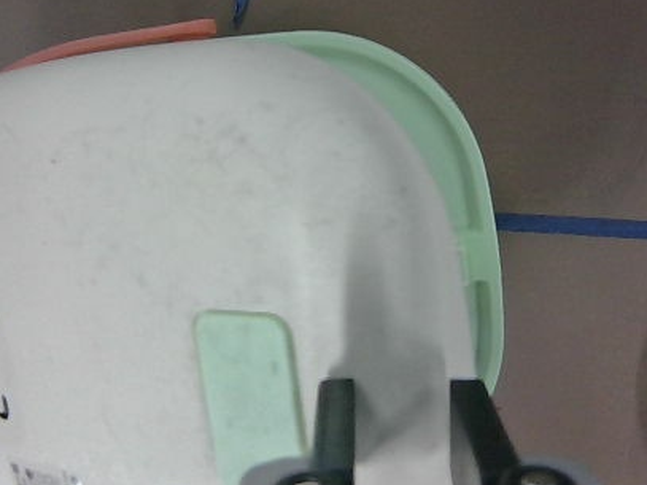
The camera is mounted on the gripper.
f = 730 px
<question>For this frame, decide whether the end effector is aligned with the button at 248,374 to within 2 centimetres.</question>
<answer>No</answer>
